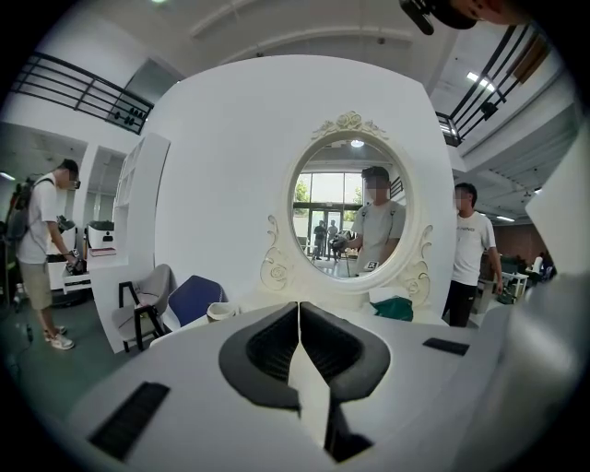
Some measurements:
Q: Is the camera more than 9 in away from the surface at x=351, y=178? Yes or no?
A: Yes.
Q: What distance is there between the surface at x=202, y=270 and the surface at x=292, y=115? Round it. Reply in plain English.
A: The straight-line distance between the surface at x=202, y=270 and the surface at x=292, y=115 is 36 in.
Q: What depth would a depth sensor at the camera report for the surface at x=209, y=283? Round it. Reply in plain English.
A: The estimated depth of the surface at x=209, y=283 from the camera is 27 in.
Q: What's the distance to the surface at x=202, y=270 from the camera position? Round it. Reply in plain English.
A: Looking through the camera, the surface at x=202, y=270 is about 27 in away.
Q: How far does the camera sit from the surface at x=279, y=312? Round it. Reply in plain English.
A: In camera coordinates, the surface at x=279, y=312 has a depth of 3 in.
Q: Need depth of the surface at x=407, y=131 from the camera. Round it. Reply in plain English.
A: Relative to the camera, the surface at x=407, y=131 sits at a depth of 15 in.
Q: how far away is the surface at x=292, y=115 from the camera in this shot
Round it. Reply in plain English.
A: The surface at x=292, y=115 appears at a camera distance of 20 in.
